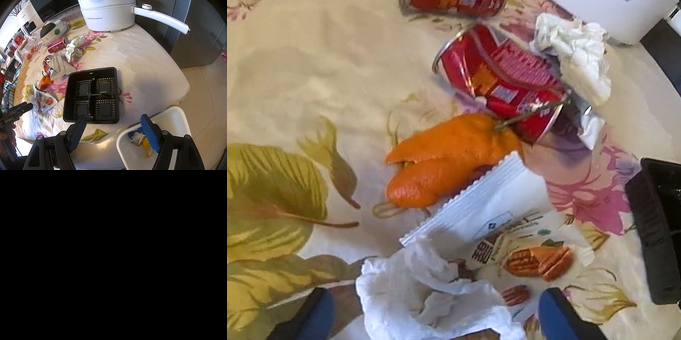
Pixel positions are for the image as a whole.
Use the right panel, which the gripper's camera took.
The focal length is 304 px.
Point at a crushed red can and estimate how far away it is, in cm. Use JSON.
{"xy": [503, 81], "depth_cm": 17.1}
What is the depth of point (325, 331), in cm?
9.6
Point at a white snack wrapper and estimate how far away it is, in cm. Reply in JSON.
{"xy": [498, 218], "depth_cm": 13.2}
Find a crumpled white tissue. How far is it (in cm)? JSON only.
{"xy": [434, 312], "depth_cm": 12.0}
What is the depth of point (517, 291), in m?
0.156
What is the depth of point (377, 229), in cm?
15.5
